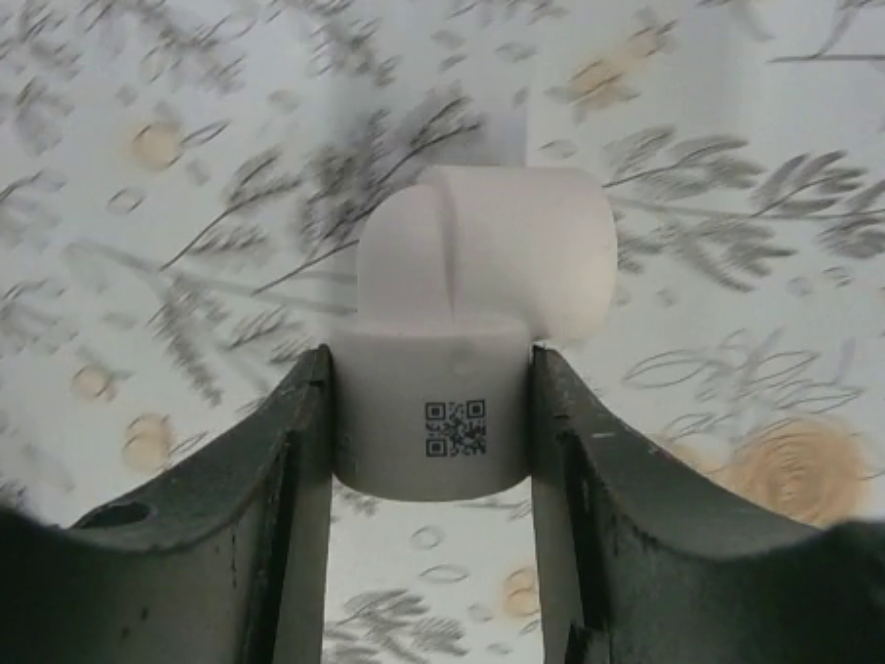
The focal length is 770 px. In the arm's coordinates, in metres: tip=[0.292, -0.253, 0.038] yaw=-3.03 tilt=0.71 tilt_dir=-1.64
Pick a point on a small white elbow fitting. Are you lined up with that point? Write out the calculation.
Small white elbow fitting: pixel (483, 262)
Where the gripper would land, going straight down: (439, 376)
Error right in the picture ≈ 0.007 m
Error up in the picture ≈ 0.024 m
Picture right, in the arm's axes = (cos(yaw), sin(yaw)) = (cos(-3.03), sin(-3.03)) = (-0.994, -0.111)
Picture up, in the arm's axes = (-sin(yaw), cos(yaw)) = (0.111, -0.994)
Move = error right × picture right + error up × picture up = 0.007 × (-0.994, -0.111) + 0.024 × (0.111, -0.994) = (-0.004, -0.025) m
New position = tip + move = (0.292, -0.253) + (-0.004, -0.025) = (0.288, -0.278) m
Length of the move = √((-0.004)² + (-0.025)²) = 0.025 m
Lined up (within 0.02 m)? 0.025 ≥ 0.02, so no
